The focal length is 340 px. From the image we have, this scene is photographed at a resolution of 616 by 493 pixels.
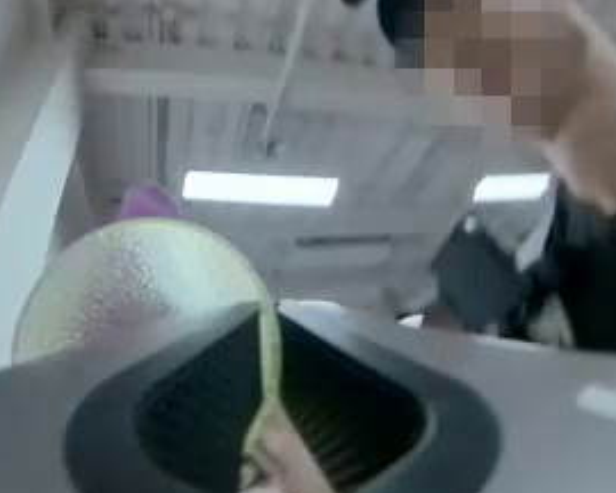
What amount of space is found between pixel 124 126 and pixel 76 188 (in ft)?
1.876

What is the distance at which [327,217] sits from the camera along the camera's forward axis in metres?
3.732

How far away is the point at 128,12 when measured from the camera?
4.600ft

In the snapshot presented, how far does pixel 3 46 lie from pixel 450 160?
3.800 m

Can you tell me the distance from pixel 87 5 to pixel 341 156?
233.7 centimetres

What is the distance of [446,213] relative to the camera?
4202 millimetres

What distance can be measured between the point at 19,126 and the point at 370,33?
2.053 meters

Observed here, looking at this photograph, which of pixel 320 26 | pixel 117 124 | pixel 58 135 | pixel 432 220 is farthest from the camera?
pixel 432 220

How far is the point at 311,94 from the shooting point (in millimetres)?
1928

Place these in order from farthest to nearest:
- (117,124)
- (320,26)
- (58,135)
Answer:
(117,124) > (320,26) > (58,135)

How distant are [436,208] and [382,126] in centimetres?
178.0

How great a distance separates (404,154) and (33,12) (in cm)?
311.6

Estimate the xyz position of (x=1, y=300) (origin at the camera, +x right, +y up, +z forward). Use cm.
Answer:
(-93.3, -23.9, 86.3)

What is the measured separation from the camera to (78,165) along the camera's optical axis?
1947 mm

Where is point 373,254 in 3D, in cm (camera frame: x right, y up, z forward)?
(81.7, -11.3, 448.4)

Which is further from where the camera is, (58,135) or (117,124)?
(117,124)

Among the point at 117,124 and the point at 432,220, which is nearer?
the point at 117,124

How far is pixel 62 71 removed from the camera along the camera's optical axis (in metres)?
1.106

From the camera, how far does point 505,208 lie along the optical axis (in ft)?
12.073

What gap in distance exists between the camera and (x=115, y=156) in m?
2.388

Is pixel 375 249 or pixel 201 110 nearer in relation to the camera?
pixel 201 110

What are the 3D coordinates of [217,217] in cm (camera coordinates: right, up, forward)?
(-87.0, 25.5, 330.0)

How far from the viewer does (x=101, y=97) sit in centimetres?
186.6
